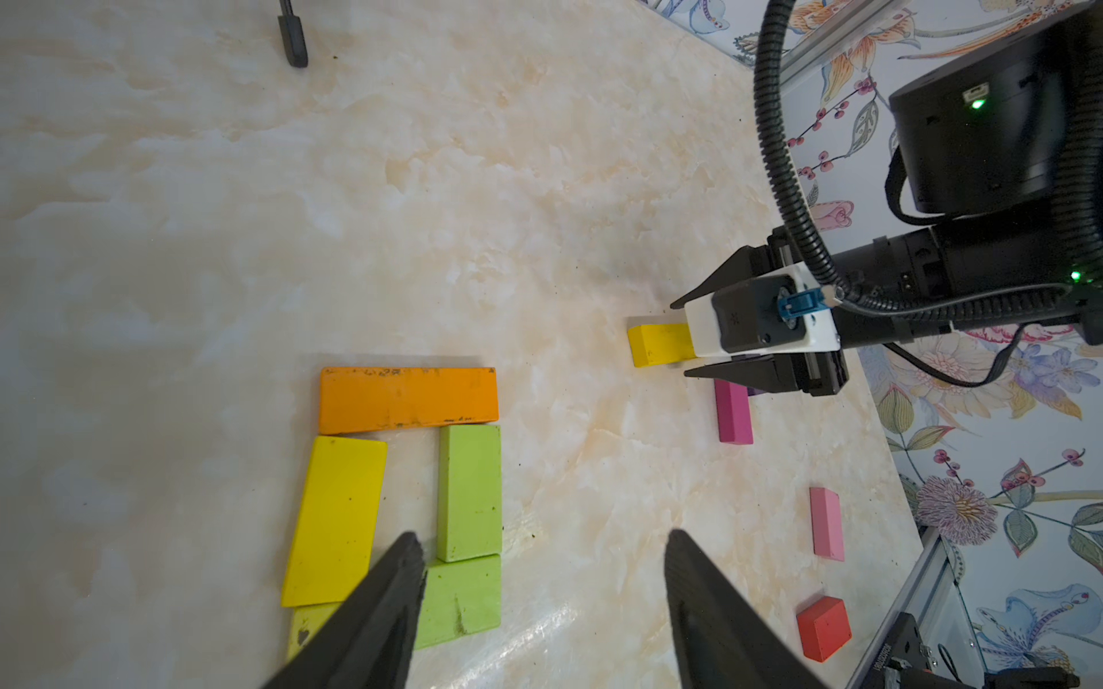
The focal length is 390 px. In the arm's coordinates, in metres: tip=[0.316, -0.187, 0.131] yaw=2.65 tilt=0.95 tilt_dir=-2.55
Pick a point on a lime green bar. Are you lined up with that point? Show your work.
Lime green bar: pixel (470, 493)
Where the gripper would land if lowered vertically: (411, 517)
Error right in the picture ≈ 0.024 m
Error up in the picture ≈ 0.011 m
Picture right, in the arm's axes = (cos(yaw), sin(yaw)) = (cos(2.65), sin(2.65)) = (-0.882, 0.472)
Picture up, in the arm's axes = (-sin(yaw), cos(yaw)) = (-0.472, -0.882)
Move = error right × picture right + error up × picture up = 0.024 × (-0.882, 0.472) + 0.011 × (-0.472, -0.882) = (-0.026, 0.002) m
New position = tip + move = (0.316, -0.187) + (-0.026, 0.002) = (0.290, -0.185) m
Distance to move = √((-0.026)² + 0.002²) = 0.026 m
Lined up (within 0.02 m)? 0.026 ≥ 0.02, so no
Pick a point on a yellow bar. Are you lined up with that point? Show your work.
Yellow bar: pixel (335, 518)
Where the gripper would land if lowered vertically: (411, 517)
Error right in the picture ≈ -0.036 m
Error up in the picture ≈ 0.002 m
Picture right, in the arm's axes = (cos(yaw), sin(yaw)) = (cos(2.65), sin(2.65)) = (-0.882, 0.472)
Picture up, in the arm's axes = (-sin(yaw), cos(yaw)) = (-0.472, -0.882)
Move = error right × picture right + error up × picture up = -0.036 × (-0.882, 0.472) + 0.002 × (-0.472, -0.882) = (0.031, -0.019) m
New position = tip + move = (0.316, -0.187) + (0.031, -0.019) = (0.347, -0.206) m
Distance to move = √(0.031² + (-0.019)²) = 0.036 m
Lined up (within 0.02 m)? 0.036 ≥ 0.02, so no
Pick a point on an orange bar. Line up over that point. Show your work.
Orange bar: pixel (408, 399)
Where the gripper would land if lowered vertically: (411, 517)
Error right in the picture ≈ -0.012 m
Error up in the picture ≈ 0.052 m
Picture right, in the arm's axes = (cos(yaw), sin(yaw)) = (cos(2.65), sin(2.65)) = (-0.882, 0.472)
Picture up, in the arm's axes = (-sin(yaw), cos(yaw)) = (-0.472, -0.882)
Move = error right × picture right + error up × picture up = -0.012 × (-0.882, 0.472) + 0.052 × (-0.472, -0.882) = (-0.014, -0.052) m
New position = tip + move = (0.316, -0.187) + (-0.014, -0.052) = (0.302, -0.239) m
Distance to move = √((-0.014)² + (-0.052)²) = 0.054 m
Lined up to begin with (within 0.02 m)? 0.054 ≥ 0.02, so no
